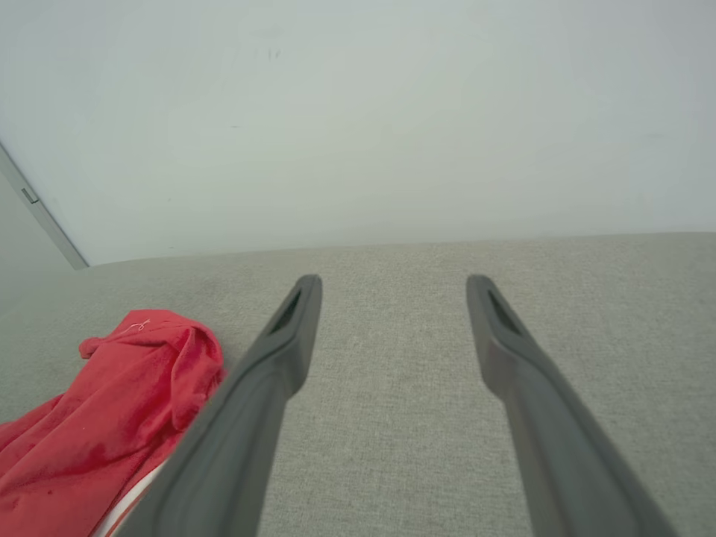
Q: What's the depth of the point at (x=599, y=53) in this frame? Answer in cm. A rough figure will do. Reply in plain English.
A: The point at (x=599, y=53) appears at a camera distance of 44 cm.
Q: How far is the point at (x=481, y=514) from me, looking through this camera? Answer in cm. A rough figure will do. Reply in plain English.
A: The depth of the point at (x=481, y=514) is 21 cm.
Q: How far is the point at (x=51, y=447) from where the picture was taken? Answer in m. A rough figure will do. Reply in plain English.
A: The distance from the camera to the point at (x=51, y=447) is 0.26 m.
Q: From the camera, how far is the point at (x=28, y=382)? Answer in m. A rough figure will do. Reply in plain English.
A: The estimated depth of the point at (x=28, y=382) from the camera is 0.41 m.
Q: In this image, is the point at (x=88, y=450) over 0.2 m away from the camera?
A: yes
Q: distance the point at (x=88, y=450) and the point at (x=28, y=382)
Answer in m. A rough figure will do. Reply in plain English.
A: The real-world distance between the point at (x=88, y=450) and the point at (x=28, y=382) is approximately 0.21 m.
